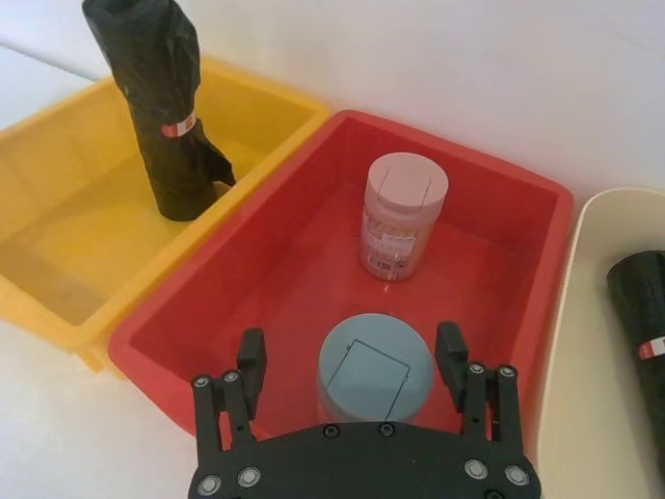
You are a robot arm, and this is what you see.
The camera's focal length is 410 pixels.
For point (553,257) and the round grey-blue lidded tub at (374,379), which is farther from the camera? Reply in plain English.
My answer is point (553,257).
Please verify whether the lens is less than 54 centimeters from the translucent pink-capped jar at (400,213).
yes
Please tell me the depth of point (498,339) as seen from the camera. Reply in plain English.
Roughly 25.6 centimeters from the viewpoint.
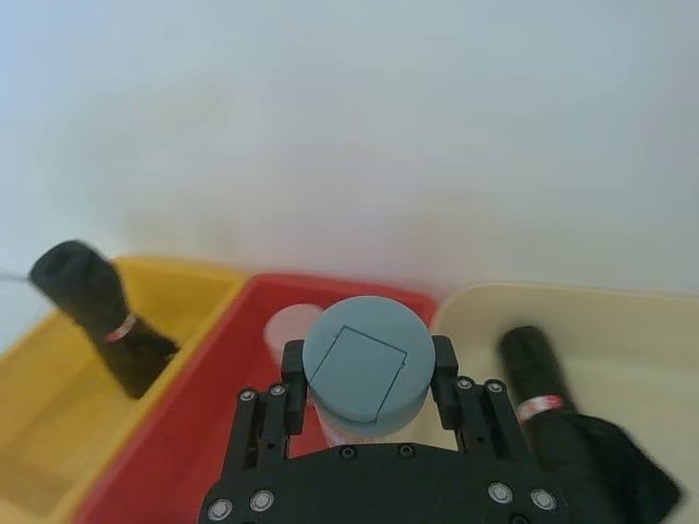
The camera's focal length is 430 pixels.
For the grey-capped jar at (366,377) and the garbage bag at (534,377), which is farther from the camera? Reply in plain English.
My answer is the garbage bag.
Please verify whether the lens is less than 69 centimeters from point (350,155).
yes
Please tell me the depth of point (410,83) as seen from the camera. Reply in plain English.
Roughly 28.1 centimeters from the viewpoint.
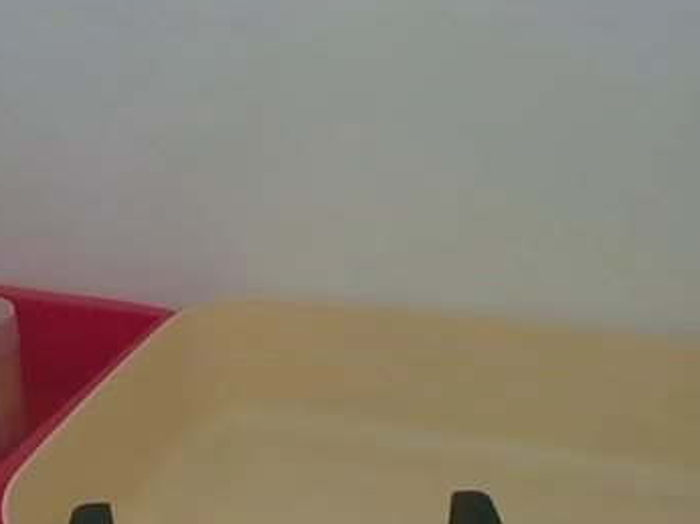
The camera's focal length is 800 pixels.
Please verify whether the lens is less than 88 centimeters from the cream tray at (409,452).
yes
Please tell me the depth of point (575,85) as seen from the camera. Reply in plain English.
Roughly 41.2 centimeters from the viewpoint.
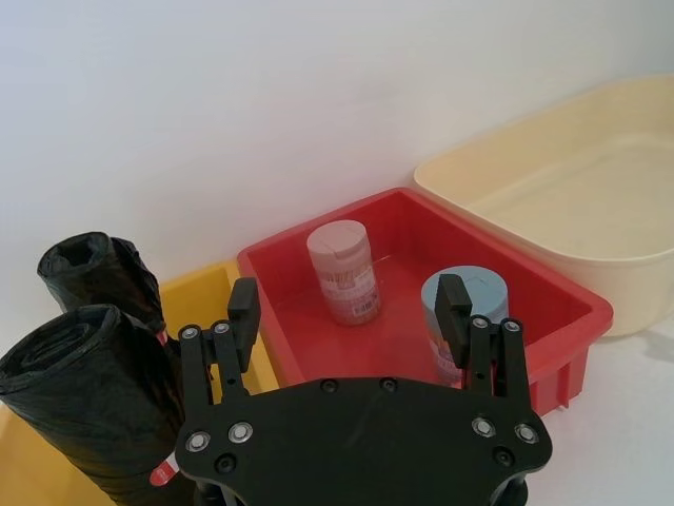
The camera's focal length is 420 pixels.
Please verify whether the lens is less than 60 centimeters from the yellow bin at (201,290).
yes
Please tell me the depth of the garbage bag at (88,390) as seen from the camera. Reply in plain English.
Roughly 15.3 centimeters from the viewpoint.
